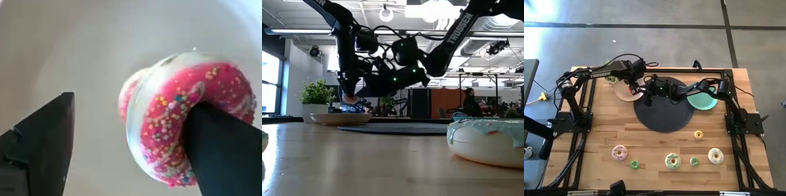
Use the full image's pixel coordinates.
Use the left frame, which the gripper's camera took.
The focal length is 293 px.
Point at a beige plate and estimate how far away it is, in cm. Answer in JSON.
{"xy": [87, 21], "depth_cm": 17.9}
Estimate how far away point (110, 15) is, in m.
0.175
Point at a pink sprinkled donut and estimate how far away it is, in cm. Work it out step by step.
Location: (163, 122)
Edge pixels: (135, 160), (227, 61)
Apparent size = sqrt((227 - 135)**2 + (160 - 61)**2) = 135 px
True size ~ 4.3 cm
Distance from the camera = focal length * true size / apparent size = 293 * 4.3 / 135 = 9.3 cm
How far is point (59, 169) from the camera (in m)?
0.085
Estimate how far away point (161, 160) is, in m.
0.091
